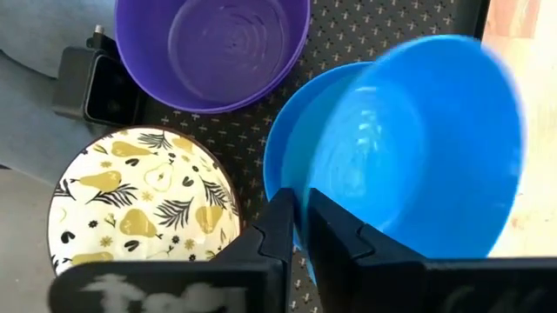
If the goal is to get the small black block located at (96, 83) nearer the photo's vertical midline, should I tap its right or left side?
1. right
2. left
2
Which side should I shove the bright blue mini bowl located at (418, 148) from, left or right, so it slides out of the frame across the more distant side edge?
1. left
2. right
2
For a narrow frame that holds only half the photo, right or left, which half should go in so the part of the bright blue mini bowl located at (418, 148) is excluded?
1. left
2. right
1
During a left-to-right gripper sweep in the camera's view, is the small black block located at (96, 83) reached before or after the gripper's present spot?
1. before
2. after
1
